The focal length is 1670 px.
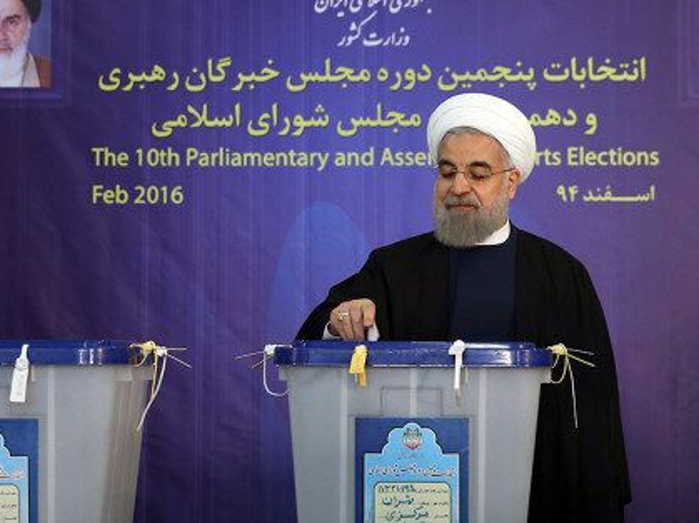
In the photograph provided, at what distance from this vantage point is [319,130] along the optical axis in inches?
190

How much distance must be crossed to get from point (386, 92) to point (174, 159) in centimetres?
64

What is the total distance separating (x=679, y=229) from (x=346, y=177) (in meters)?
0.96

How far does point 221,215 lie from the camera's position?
4822 millimetres

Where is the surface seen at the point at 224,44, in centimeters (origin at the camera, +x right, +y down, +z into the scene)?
(-36, -63, 483)

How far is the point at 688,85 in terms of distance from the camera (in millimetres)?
4747

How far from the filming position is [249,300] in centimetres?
481

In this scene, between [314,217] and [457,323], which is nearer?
[457,323]

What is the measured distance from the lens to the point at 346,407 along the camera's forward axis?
3.25 metres

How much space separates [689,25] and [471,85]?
65 cm

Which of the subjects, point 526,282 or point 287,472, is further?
point 287,472

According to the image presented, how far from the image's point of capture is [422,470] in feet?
10.5

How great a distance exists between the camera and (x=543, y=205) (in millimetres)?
4775

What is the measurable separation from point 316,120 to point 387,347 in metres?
1.68

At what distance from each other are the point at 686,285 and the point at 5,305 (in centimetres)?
195

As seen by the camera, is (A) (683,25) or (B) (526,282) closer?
(B) (526,282)

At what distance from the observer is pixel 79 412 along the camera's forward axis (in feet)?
10.9

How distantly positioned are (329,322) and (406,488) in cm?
61

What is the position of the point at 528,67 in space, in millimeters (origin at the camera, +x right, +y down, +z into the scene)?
(512, -558, 4787)

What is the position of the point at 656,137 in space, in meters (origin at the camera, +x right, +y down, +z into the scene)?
(0.88, -0.35, 4.75)

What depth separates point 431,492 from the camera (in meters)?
3.18
